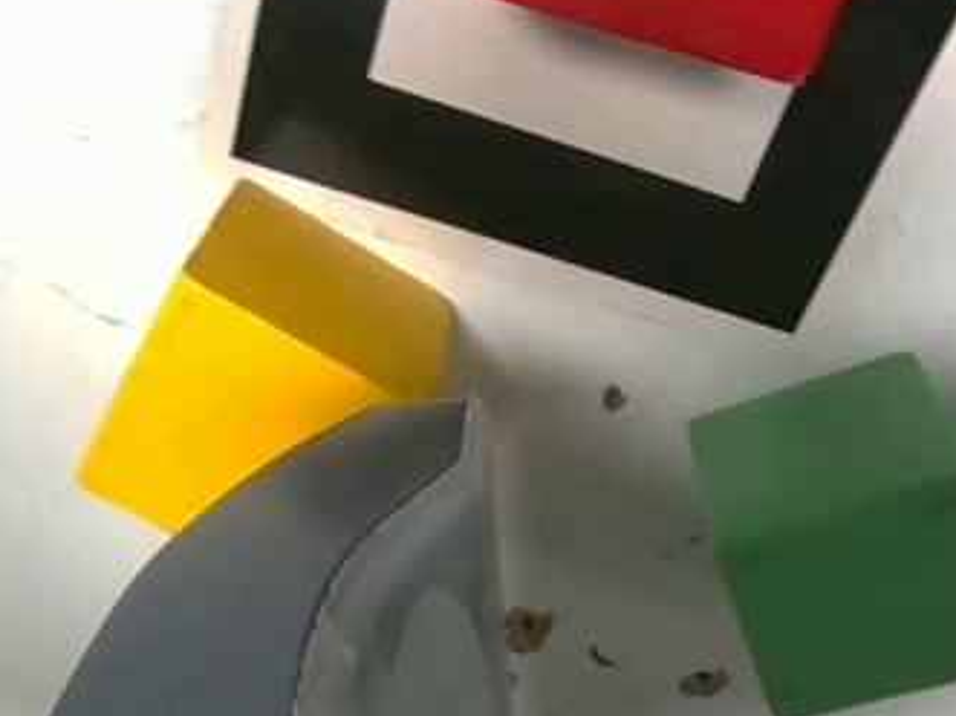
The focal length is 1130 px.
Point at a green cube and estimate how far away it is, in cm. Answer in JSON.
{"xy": [844, 498], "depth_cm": 16.6}
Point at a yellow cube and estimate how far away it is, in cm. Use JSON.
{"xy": [287, 327], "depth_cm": 15.4}
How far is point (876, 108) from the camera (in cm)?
16.9
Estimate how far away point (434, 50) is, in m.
0.168
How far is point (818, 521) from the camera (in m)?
0.165
